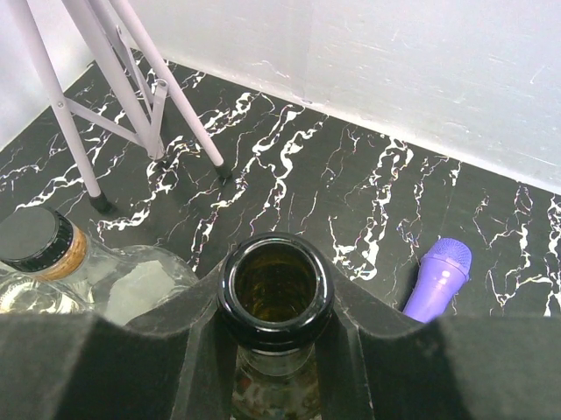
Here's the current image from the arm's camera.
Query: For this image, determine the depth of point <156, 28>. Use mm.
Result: 541 millimetres
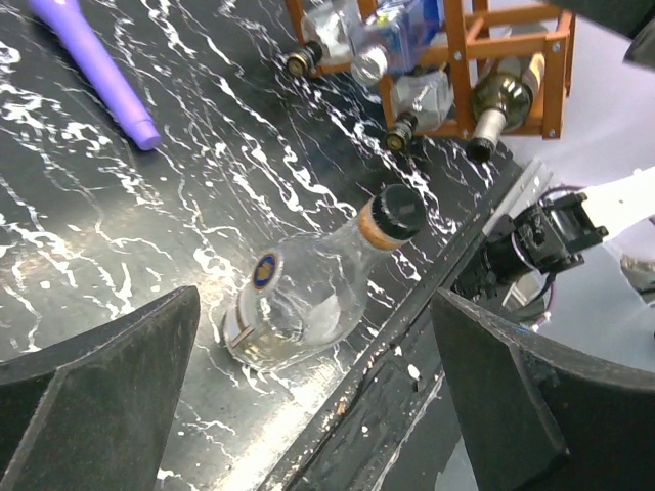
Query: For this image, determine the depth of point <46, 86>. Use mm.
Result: 425 millimetres
